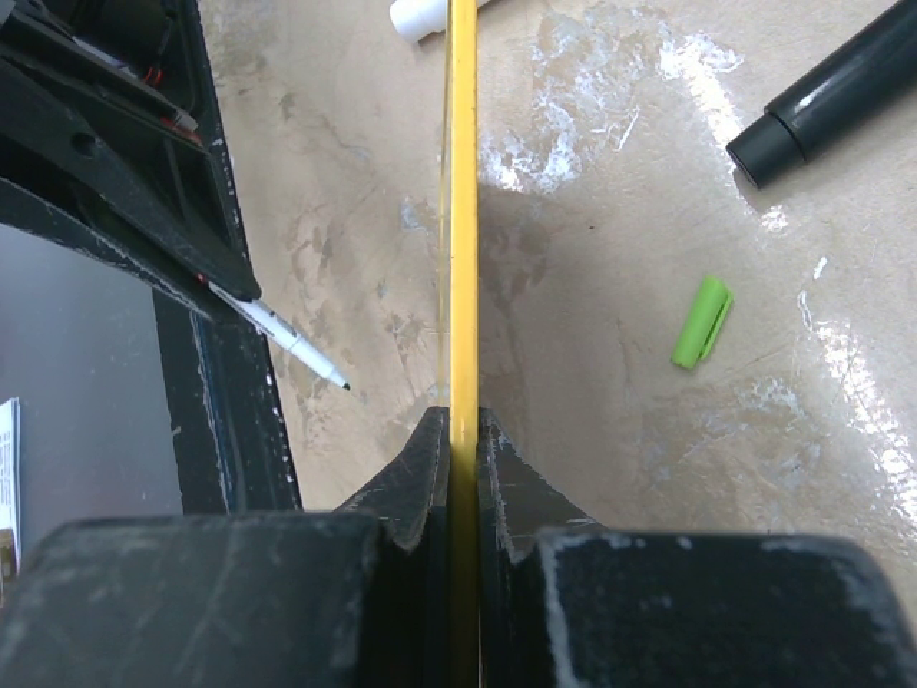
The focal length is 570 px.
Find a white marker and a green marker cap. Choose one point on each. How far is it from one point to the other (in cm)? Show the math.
White marker: at (268, 323), depth ≈ 24.5 cm
Green marker cap: at (714, 300), depth ≈ 24.9 cm
Offset across the image ≈ 19.6 cm
Depth offset = 24.9 − 24.5 = 0.4 cm
Straight-line distance = √(offset across the image² + depth offset²) = √(19.6² + 0.4²) = 19.6 cm
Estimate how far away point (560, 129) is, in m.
0.306
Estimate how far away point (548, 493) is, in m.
0.089
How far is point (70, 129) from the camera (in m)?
0.197
